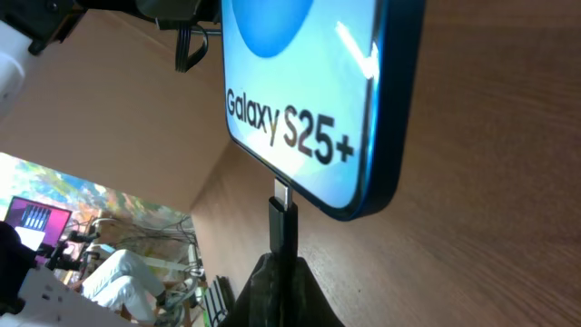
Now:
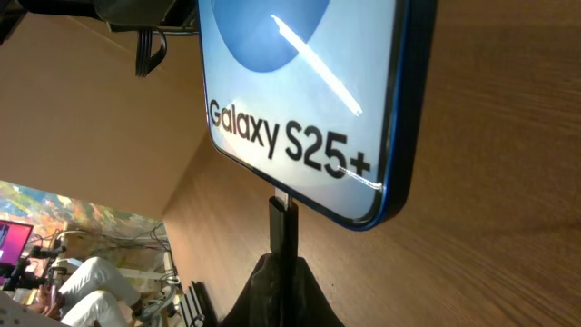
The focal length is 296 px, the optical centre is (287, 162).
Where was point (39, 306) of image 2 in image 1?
[76, 286]
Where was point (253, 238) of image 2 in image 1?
hidden
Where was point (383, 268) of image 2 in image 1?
[414, 277]
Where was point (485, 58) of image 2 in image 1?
[538, 61]
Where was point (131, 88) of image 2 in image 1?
[167, 84]
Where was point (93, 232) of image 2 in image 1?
[125, 221]
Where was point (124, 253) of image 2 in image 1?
[152, 243]
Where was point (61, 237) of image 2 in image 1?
[95, 224]
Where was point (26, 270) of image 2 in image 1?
[64, 252]
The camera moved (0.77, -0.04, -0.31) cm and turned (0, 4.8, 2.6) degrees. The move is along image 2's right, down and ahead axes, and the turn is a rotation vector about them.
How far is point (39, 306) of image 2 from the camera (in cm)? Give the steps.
In image 1: (76, 286)
Lens distortion: small
With the camera's turn undone = (76, 286) rotated by (0, -4.8, -2.6) degrees = (43, 305)
Parallax in x = 43 − 39 = 4 px, too small to triangulate
Depth by eye ≈ 150.3 cm
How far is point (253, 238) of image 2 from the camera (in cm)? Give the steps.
In image 1: hidden, so can't triangulate
Depth by eye ≈ 53.0 cm
